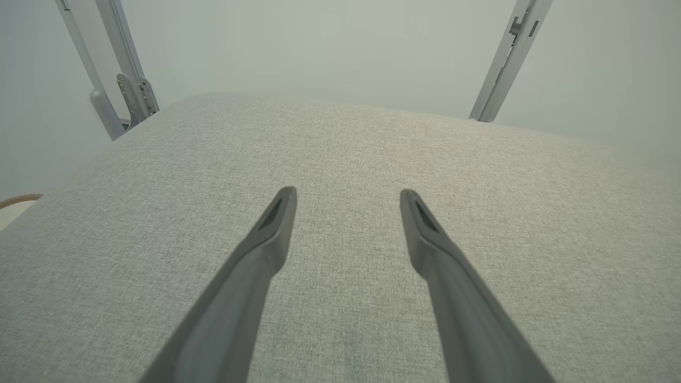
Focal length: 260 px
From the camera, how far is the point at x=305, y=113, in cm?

36.8 cm

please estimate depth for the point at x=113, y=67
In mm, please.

666 mm

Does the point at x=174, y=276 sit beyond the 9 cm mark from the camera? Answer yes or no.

yes

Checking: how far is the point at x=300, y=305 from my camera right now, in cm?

16.8 cm

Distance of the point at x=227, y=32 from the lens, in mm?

628 mm

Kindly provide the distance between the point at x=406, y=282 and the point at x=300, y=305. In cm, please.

7.5 cm

